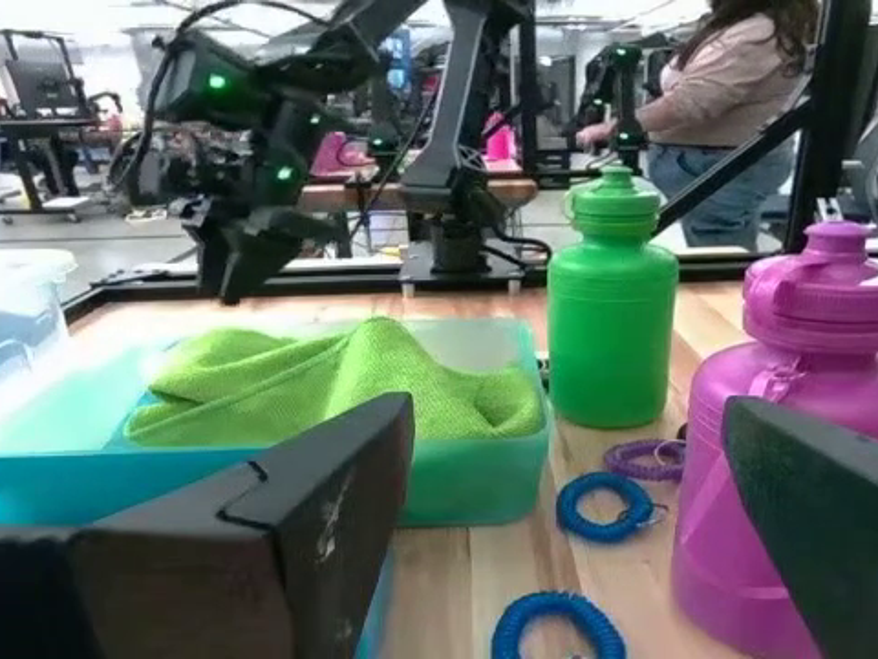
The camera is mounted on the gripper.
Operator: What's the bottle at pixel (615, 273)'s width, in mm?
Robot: Maybe 84 millimetres.
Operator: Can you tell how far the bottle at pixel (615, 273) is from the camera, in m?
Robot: It's about 0.380 metres away.
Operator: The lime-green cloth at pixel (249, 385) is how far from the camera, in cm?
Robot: It's about 38.7 centimetres away.
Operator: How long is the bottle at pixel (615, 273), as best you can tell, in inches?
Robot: 7.1 inches or so.
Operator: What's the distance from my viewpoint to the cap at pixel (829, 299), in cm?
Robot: Roughly 19.8 centimetres.
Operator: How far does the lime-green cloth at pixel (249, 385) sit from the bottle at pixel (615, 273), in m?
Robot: Around 0.249 metres, point to point.
